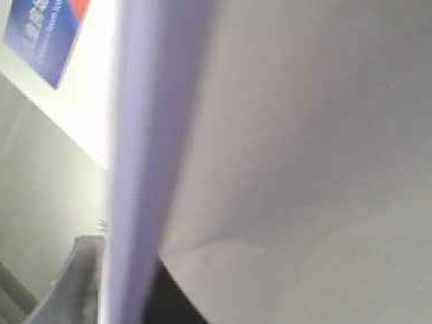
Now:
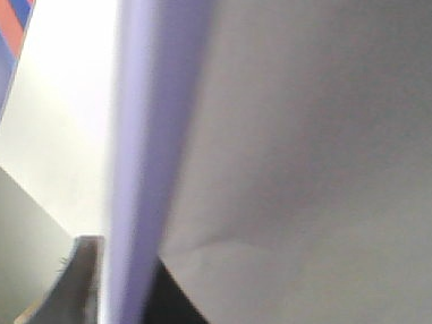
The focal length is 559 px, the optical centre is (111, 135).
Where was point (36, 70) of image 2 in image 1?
[100, 31]
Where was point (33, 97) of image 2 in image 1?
[95, 57]
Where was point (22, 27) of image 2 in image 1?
out of view
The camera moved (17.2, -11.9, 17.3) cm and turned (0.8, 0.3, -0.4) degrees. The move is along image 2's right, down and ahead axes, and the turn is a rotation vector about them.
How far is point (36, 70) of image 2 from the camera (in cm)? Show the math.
In image 1: (100, 31)
Lens distortion: small
With the camera's turn undone = (100, 31) rotated by (-0.8, -0.3, 0.4) degrees = (98, 39)
Parallax in x = 98 − 36 = 62 px
Pixels from centre = 98 − 111 = -13 px
Depth = (focal length × move right − pixels from centre × move ahead) ÷ parallax = (559 × 17.2 − (-13) × 17.3) ÷ 62 = (9614.8 − (-224.9)) ÷ 62 = 9839.7 ÷ 62 = 158.7 cm
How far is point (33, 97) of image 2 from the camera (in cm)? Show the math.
In image 1: (95, 57)
Lens distortion: small
With the camera's turn undone = (95, 57) rotated by (-0.8, -0.3, 0.4) degrees = (93, 65)
Parallax in x = 93 − 33 = 60 px
Pixels from centre = 93 − 111 = -18 px
Depth = (focal length × move right − pixels from centre × move ahead) ÷ parallax = (559 × 17.2 − (-18) × 17.3) ÷ 60 = (9614.8 − (-311.4)) ÷ 60 = 9926.2 ÷ 60 = 165.4 cm
